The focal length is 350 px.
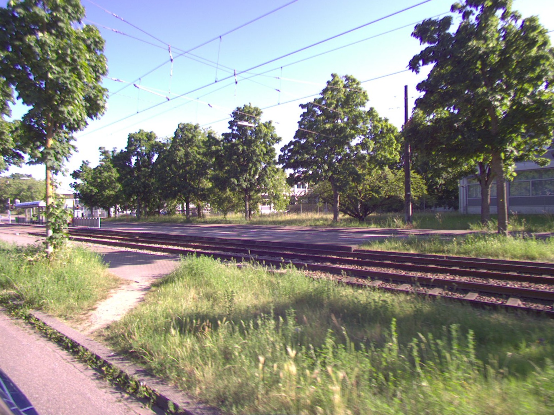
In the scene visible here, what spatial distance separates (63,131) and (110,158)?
49683 mm

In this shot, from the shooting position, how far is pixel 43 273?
7.68 meters

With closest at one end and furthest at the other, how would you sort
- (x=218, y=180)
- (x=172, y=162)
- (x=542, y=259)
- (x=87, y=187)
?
(x=542, y=259)
(x=218, y=180)
(x=172, y=162)
(x=87, y=187)

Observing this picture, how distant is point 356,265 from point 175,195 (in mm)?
38552

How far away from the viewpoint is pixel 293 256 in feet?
39.8

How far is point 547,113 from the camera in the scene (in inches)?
414

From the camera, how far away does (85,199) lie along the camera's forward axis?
7100 cm

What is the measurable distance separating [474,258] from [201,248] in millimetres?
10615

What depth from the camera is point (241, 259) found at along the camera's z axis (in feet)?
38.2

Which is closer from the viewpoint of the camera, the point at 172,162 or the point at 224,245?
the point at 224,245

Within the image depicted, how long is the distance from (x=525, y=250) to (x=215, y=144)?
1261 inches

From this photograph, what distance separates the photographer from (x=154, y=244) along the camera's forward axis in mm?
18021

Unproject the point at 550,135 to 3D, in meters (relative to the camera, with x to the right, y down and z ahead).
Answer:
(8.42, -2.16, 10.75)

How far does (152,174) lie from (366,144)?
125 feet

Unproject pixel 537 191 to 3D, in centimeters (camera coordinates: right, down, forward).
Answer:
(2448, -149, 3280)

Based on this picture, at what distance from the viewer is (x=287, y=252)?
13.9 metres

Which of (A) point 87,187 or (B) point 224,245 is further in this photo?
(A) point 87,187

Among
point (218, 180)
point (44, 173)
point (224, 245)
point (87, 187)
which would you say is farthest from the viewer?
point (87, 187)

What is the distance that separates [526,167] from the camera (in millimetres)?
32667

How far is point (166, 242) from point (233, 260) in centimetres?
874

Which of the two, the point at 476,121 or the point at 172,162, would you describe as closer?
the point at 476,121

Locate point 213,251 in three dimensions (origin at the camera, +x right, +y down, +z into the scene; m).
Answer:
(-2.70, 1.81, 14.67)

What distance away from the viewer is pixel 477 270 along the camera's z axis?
8.56 metres
